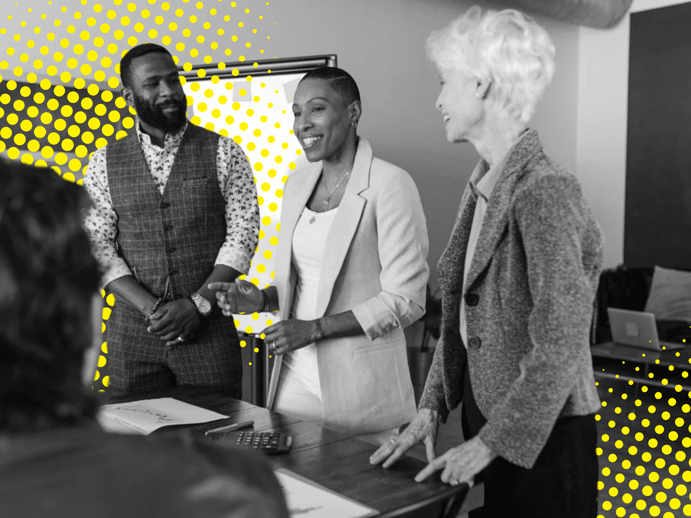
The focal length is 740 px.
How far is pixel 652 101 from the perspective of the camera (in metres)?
6.96

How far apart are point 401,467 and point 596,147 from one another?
6.56m

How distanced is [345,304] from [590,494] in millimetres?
919

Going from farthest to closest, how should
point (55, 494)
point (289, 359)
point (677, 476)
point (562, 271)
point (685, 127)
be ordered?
point (685, 127), point (677, 476), point (289, 359), point (562, 271), point (55, 494)

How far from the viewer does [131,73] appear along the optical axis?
102 inches

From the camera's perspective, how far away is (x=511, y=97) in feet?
4.93

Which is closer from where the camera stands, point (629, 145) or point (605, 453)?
point (605, 453)

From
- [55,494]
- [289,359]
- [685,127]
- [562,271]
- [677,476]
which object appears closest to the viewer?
[55,494]

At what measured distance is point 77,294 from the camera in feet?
1.87

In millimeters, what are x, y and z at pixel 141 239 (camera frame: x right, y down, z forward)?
(-680, -65, 2450)

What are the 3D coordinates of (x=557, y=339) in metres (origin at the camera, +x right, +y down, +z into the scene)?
(0.38, 0.14, 1.31)

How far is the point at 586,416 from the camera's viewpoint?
144 centimetres

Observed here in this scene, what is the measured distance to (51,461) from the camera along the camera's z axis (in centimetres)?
52

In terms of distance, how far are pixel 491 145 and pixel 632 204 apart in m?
6.13

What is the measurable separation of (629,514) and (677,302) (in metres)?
3.25

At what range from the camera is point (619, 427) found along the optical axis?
15.6 ft

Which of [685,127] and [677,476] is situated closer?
[677,476]

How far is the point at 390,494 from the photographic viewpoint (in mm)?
1325

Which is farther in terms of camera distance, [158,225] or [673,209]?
[673,209]

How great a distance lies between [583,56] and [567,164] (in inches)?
45.0

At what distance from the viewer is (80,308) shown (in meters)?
0.57

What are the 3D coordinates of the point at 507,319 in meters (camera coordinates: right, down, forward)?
(0.31, 0.11, 1.39)

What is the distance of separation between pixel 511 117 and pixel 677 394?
187 inches
